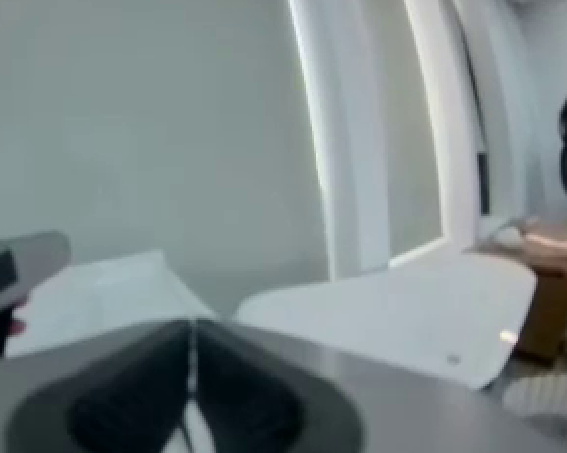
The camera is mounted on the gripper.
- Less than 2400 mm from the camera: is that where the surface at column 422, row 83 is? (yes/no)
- Yes
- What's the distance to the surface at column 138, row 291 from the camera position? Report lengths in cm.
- 70.3 cm
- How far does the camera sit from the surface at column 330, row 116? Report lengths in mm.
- 1279 mm
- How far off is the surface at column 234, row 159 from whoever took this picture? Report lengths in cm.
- 114.8 cm
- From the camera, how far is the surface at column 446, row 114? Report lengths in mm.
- 1786 mm
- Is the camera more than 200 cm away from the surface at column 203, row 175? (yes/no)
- No
